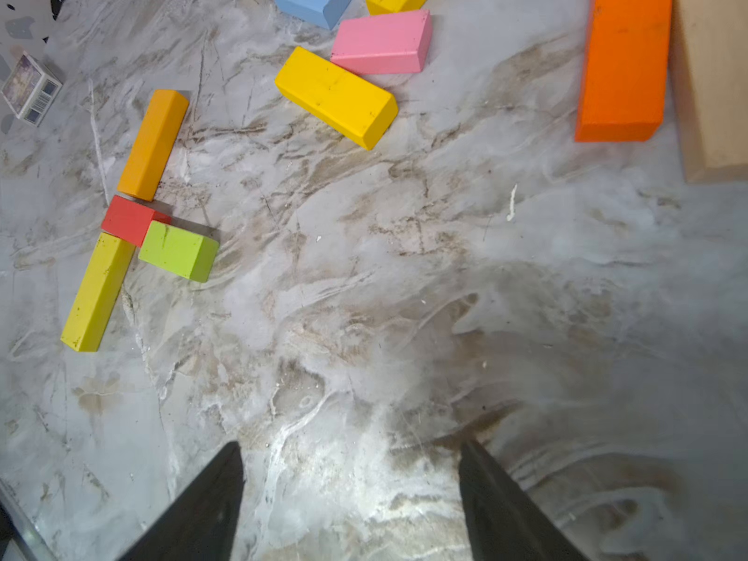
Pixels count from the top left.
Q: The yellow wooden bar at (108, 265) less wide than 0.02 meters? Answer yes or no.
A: no
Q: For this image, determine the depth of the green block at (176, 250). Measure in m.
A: approximately 0.225 meters
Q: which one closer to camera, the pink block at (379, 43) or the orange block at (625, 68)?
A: the orange block
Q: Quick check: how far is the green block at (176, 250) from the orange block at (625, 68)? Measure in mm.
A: approximately 270 millimeters
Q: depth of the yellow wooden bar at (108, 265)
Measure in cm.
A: approximately 25.4 centimeters
